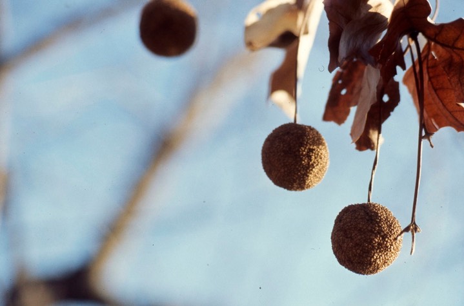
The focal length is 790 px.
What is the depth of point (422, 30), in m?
0.307
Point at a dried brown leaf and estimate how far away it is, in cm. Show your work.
Position in the image: (365, 100)
Edges: (353, 142), (374, 67)
Size in the image = sqrt((374 - 353)^2 + (142 - 67)^2) = 78 px
True size: about 3.1 cm
Depth = focal length * true size / size in the image = 790 * 3.1 / 78 = 31.4 cm
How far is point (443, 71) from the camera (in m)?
0.317
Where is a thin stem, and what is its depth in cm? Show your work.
Position in the image: (421, 133)
Edges: (413, 253), (417, 33)
Size in the image = sqrt((417 - 413)^2 + (253 - 33)^2) = 220 px
True size: about 8.5 cm
Depth = focal length * true size / size in the image = 790 * 8.5 / 220 = 30.5 cm
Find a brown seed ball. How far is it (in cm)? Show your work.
Position in the image: (366, 238)
Edges: (365, 203), (366, 274)
Size in the image = sqrt((366 - 365)^2 + (274 - 203)^2) = 71 px
True size: about 2.7 cm
Depth = focal length * true size / size in the image = 790 * 2.7 / 71 = 30.0 cm
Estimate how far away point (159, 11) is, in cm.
41.2
